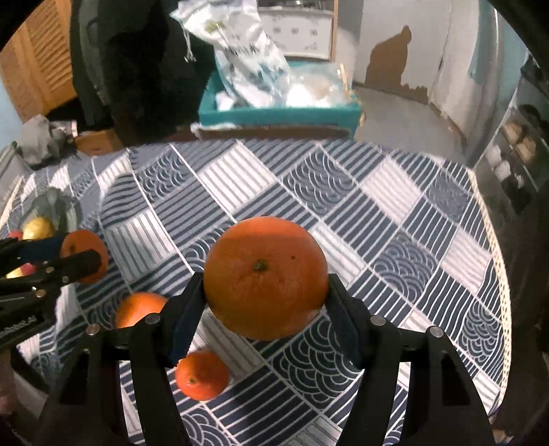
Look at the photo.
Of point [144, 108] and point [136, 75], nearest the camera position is point [136, 75].
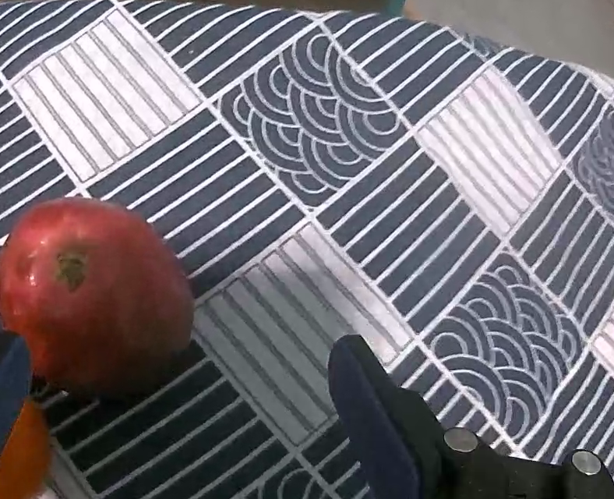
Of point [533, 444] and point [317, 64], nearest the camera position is point [533, 444].
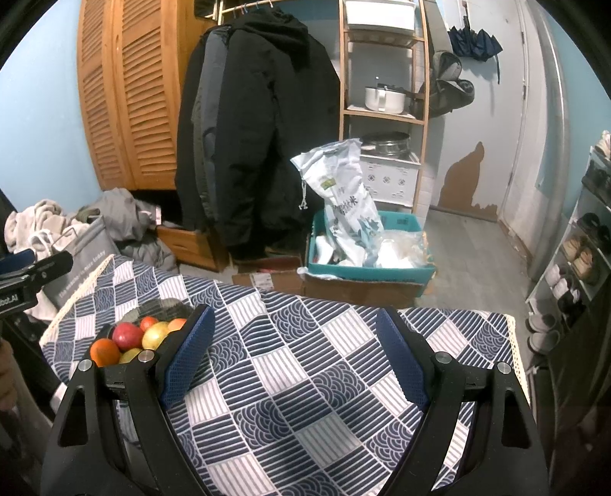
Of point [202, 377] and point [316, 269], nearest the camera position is point [202, 377].
